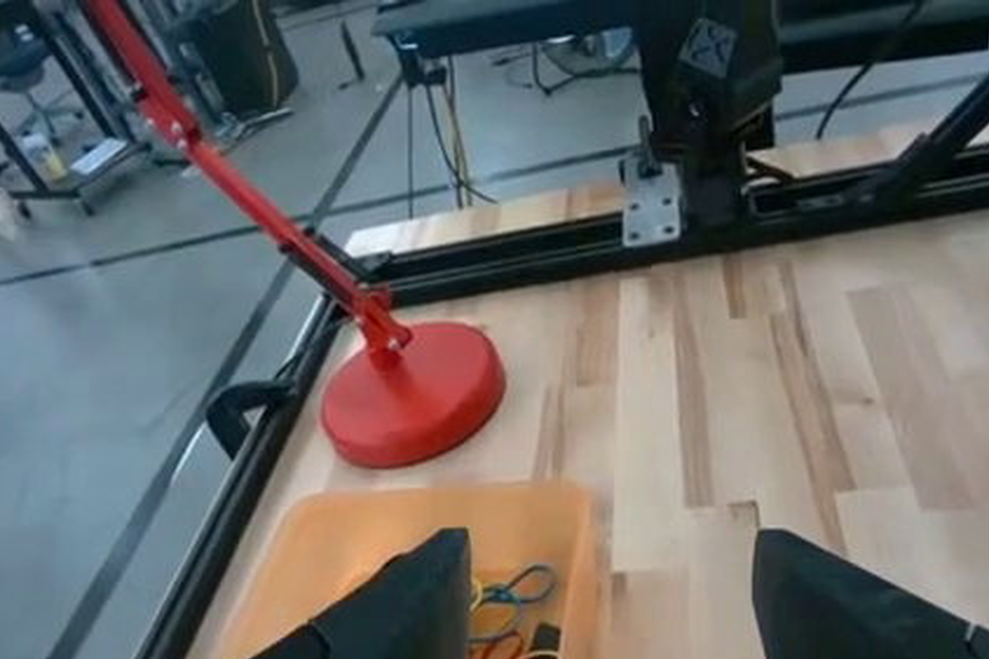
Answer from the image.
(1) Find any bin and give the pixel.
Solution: [310, 564]
